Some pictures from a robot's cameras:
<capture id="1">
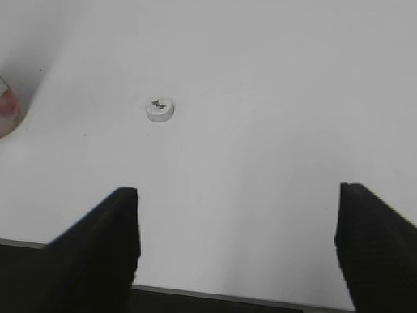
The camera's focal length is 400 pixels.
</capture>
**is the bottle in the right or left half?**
left

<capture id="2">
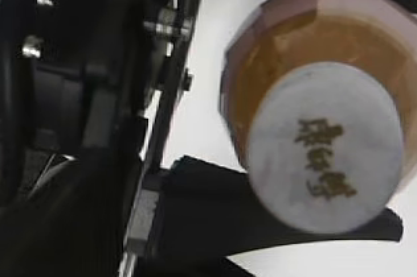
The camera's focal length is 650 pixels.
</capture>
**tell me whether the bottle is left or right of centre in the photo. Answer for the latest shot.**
right

